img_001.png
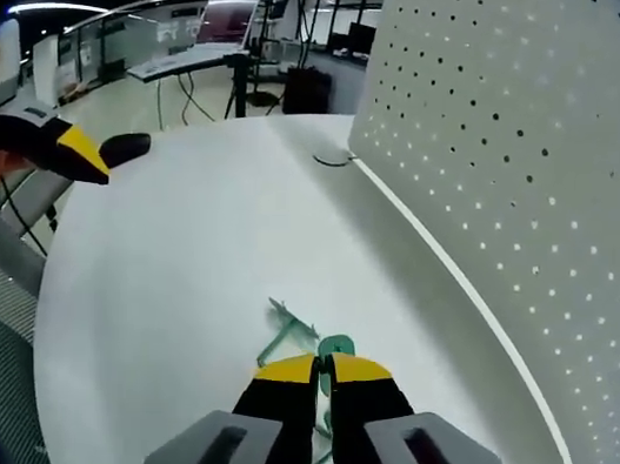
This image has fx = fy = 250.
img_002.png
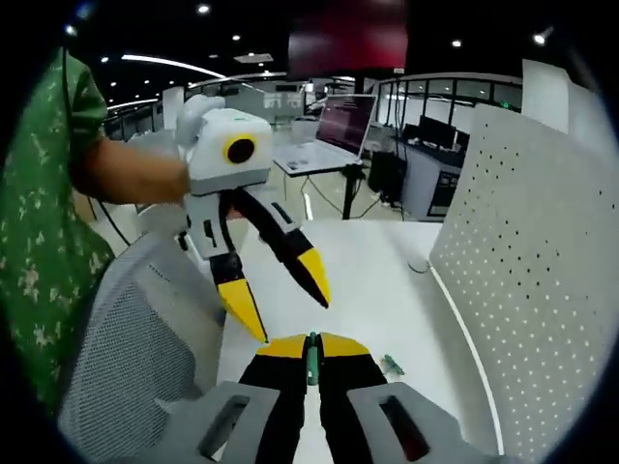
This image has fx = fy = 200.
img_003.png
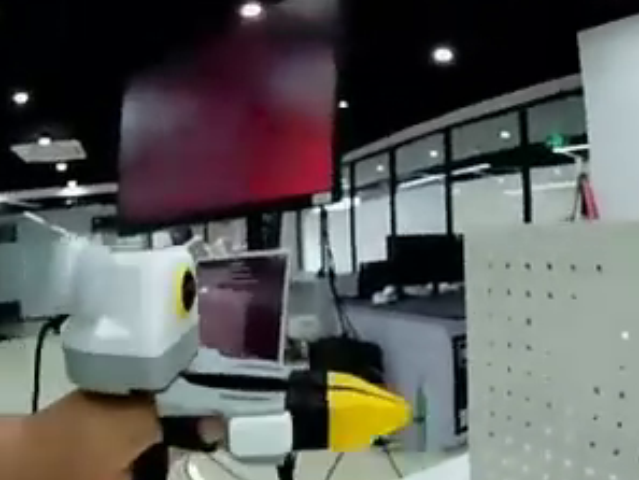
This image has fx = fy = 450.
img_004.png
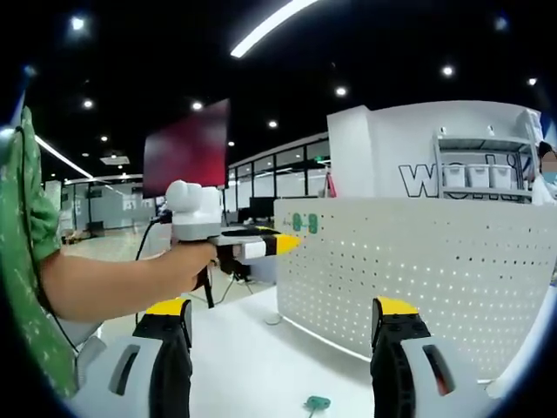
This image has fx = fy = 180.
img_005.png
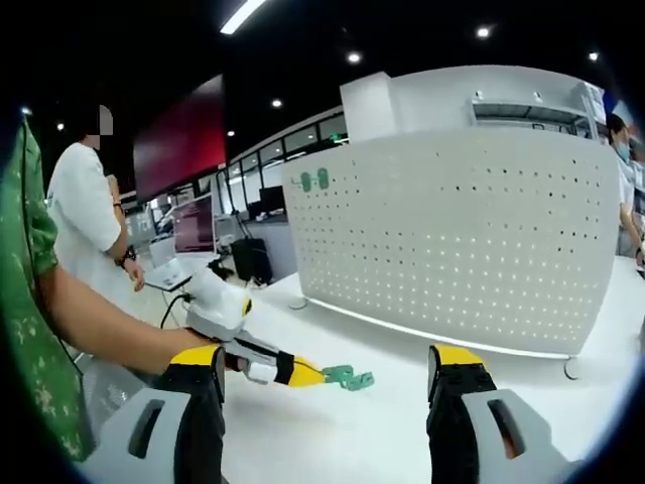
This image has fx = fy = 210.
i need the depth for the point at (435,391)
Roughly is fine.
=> 7 centimeters
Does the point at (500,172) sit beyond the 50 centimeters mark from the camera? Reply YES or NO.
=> NO
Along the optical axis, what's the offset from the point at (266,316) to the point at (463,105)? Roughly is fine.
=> 118 centimeters
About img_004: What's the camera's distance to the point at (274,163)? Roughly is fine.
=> 488 centimeters
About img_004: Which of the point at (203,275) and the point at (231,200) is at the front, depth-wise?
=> The point at (203,275)
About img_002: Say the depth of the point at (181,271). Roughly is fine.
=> 25 centimeters
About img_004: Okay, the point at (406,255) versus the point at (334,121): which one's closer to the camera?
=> The point at (406,255)
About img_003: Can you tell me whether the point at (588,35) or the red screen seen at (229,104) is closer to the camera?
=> The red screen seen at (229,104)
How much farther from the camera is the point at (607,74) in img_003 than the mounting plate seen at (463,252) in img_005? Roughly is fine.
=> 201 centimeters
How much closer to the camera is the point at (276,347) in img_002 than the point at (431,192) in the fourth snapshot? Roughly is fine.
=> 178 centimeters
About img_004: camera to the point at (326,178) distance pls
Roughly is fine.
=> 276 centimeters
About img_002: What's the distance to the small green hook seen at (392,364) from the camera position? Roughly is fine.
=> 24 centimeters
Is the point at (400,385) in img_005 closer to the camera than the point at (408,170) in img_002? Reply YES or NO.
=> YES
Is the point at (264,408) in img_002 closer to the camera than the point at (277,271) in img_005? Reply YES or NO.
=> YES
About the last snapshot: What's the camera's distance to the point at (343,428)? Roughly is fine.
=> 22 centimeters
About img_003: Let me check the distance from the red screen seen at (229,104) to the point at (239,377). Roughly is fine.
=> 59 centimeters
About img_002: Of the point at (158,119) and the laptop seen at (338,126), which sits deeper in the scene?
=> The point at (158,119)
